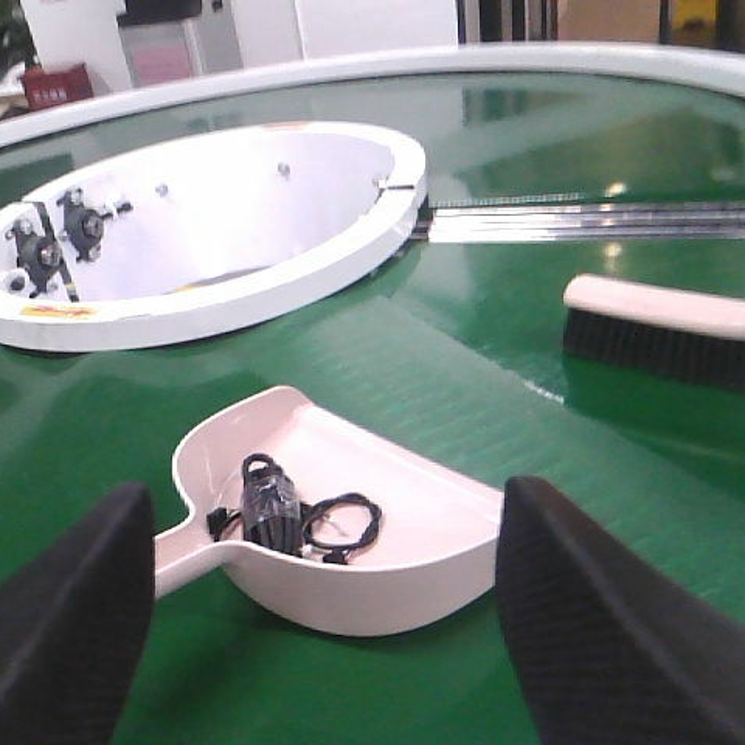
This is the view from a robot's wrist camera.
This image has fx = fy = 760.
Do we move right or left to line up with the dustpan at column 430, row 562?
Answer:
Right.
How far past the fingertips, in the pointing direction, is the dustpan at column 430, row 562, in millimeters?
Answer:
About 205 mm.
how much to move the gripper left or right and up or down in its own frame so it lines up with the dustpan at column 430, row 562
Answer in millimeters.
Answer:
Right by 53 mm, then down by 167 mm.
